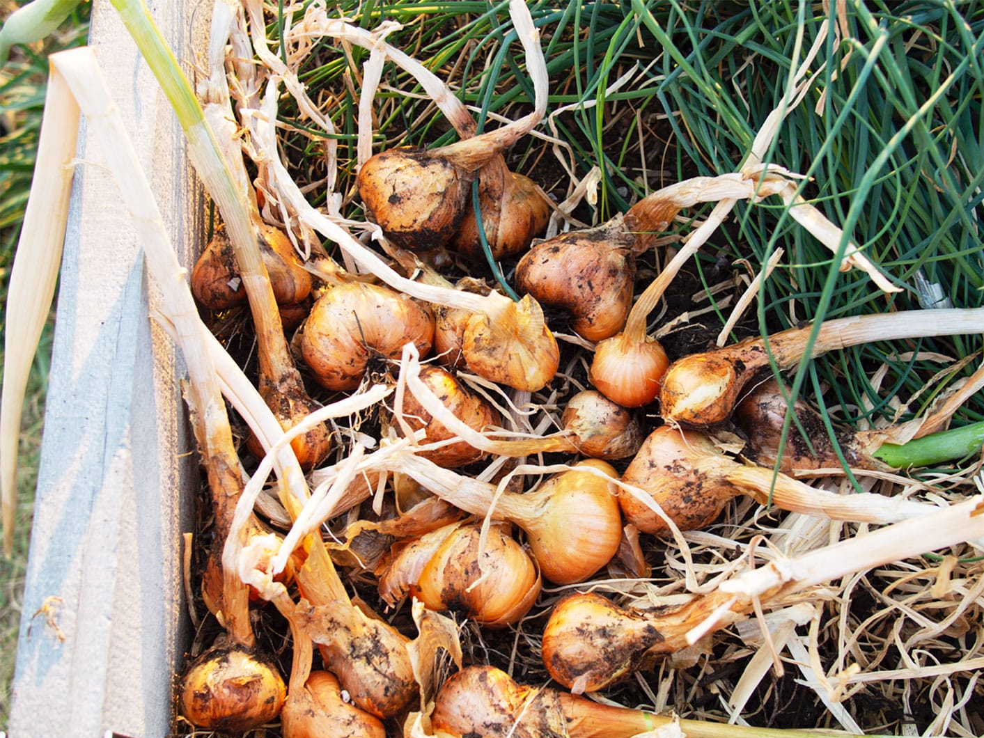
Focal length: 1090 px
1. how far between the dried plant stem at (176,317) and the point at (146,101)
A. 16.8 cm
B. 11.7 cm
B.
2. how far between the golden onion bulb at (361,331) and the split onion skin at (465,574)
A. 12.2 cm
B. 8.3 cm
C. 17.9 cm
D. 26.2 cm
A.
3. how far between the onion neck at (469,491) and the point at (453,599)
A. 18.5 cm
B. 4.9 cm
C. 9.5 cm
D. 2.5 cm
B.
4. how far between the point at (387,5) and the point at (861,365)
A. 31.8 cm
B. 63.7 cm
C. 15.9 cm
A.
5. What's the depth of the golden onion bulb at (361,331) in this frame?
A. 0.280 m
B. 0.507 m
B.
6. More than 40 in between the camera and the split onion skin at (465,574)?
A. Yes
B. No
B.
